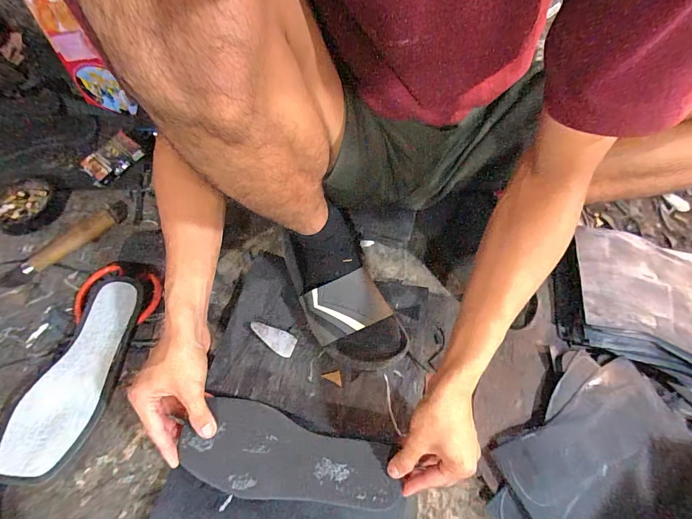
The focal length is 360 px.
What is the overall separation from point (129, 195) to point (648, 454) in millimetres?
856

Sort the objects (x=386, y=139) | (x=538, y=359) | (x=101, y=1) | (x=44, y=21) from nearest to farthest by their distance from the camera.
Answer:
1. (x=101, y=1)
2. (x=386, y=139)
3. (x=538, y=359)
4. (x=44, y=21)

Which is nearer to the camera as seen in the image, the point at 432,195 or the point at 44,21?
the point at 432,195

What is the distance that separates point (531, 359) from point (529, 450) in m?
0.127

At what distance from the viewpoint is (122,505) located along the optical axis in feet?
1.350

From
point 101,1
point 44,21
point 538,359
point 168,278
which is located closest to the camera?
point 101,1

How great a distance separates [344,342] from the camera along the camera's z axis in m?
0.508

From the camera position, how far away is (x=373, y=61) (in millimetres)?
282

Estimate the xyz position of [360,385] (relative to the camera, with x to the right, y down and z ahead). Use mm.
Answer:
(20, 169, 482)

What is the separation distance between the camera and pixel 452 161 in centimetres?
48.6

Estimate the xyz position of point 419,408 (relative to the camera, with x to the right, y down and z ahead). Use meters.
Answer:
(0.077, 0.157, 0.377)

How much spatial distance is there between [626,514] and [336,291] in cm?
43.2

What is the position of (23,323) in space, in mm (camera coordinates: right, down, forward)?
(-451, 89, 502)

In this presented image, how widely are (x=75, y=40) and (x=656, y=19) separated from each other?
0.782 meters

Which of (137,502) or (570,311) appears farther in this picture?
(570,311)

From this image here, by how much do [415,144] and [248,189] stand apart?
23.8 centimetres

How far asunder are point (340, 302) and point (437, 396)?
0.177 m

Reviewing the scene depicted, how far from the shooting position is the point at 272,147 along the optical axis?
24.9 cm

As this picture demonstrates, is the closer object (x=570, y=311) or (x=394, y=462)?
(x=394, y=462)

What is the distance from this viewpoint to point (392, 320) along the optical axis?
51.0 centimetres

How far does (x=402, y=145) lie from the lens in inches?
17.32

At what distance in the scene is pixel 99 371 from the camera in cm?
45.5

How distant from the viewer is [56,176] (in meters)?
0.613
